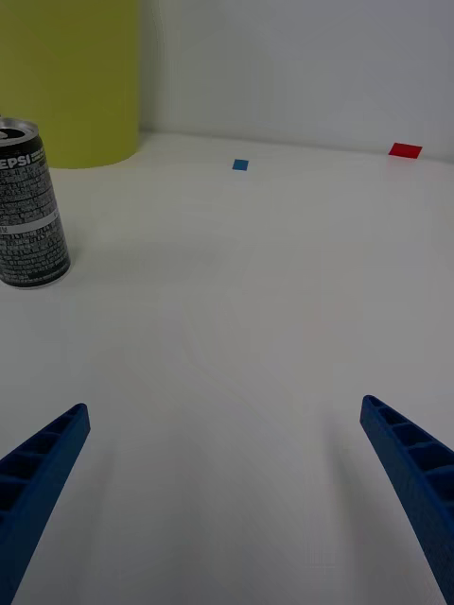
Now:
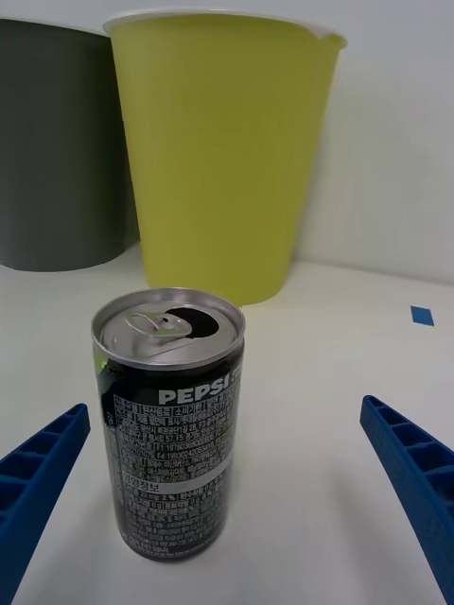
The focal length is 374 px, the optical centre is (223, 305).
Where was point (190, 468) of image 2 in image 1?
[22, 215]
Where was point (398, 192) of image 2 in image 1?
[224, 63]
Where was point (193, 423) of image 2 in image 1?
[14, 183]
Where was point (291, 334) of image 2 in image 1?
[133, 181]
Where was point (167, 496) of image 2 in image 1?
[14, 235]
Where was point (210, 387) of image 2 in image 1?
[17, 160]
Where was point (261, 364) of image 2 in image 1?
[106, 200]
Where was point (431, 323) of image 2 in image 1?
[245, 169]
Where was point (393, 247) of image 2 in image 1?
[228, 114]
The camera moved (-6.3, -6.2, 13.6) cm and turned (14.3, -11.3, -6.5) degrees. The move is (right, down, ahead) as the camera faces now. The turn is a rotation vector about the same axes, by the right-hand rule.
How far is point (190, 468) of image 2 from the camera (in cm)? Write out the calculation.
In image 1: (22, 215)
Lens distortion: small
Without the rotation = (22, 215) rotated by (-14.3, 11.3, 6.5) degrees = (119, 297)
Disparity in y = 297 − 468 = -171 px
Pixels from centre = 297 − 305 = -8 px
Depth = (focal length × move down − pixels from centre × move ahead) / disparity = (374 × (-6.2) − (-8) × 13.6) / (-171) = (-2318.8 − (-108.8)) / (-171) = -2210 / (-171) = 12.9 cm
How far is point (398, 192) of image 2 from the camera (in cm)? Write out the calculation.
In image 1: (224, 63)
Lens distortion: small
Without the rotation = (224, 63) rotated by (-14.3, 11.3, 6.5) degrees = (315, 180)
Disparity in x = 315 − 398 = -83 px
Pixels from centre = 315 − 223 = 92 px
Depth = (focal length × move right − pixels from centre × move ahead) / disparity = (374 × (-6.3) − 92 × 13.6) / (-83) = (-2356.2 − 1251.2) / (-83) = -3607.4 / (-83) = 43.5 cm
